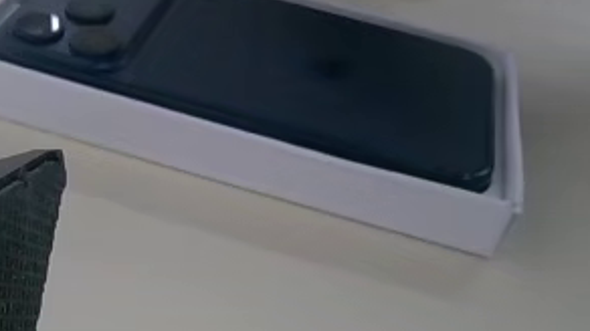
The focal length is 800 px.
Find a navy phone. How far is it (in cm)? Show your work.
Location: (308, 105)
Edge pixels: (23, 1), (493, 127)
Size in the image = √((493 − 23)² + (127 − 1)²) = 487 px
Actual size ≈ 15.4 cm
Distance = focal length × actual size ÷ size in the image = 800 × 15.4 ÷ 487 = 25.3 cm
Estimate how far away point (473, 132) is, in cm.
24.2
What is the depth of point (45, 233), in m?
0.098
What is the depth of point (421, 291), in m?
0.215
